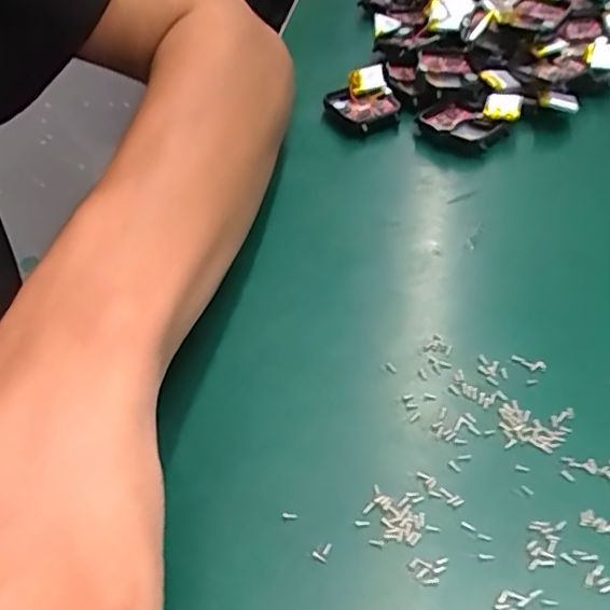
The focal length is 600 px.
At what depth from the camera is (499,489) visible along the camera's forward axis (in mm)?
201

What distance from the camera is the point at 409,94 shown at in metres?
0.366

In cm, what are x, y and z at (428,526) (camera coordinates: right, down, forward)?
(3.9, 7.1, 19.2)

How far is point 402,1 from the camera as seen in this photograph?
46.2cm

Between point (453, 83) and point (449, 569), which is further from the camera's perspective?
point (453, 83)

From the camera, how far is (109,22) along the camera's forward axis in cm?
27.5

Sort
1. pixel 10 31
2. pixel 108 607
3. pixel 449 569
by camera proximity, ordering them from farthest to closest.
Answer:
pixel 10 31
pixel 449 569
pixel 108 607

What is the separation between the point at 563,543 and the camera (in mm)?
187

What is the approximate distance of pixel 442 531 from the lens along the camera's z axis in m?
0.192

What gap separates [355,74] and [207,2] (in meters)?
0.110

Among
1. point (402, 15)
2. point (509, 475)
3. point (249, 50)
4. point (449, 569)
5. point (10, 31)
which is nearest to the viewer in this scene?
point (449, 569)

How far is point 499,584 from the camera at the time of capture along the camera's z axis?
0.180 metres

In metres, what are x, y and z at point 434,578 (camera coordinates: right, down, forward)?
(0.039, 0.083, 0.183)

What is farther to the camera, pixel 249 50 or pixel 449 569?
pixel 249 50

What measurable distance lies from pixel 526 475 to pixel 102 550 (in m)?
0.142

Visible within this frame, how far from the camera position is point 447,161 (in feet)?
1.110

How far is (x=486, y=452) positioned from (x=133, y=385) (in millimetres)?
124

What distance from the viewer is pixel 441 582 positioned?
18.2 centimetres

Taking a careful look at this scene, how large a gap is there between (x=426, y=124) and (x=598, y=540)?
233 mm

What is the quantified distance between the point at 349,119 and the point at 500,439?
21.4 centimetres

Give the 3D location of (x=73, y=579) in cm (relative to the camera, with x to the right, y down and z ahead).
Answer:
(-4.5, 5.3, 11.7)

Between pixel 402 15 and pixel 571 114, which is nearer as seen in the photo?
pixel 571 114
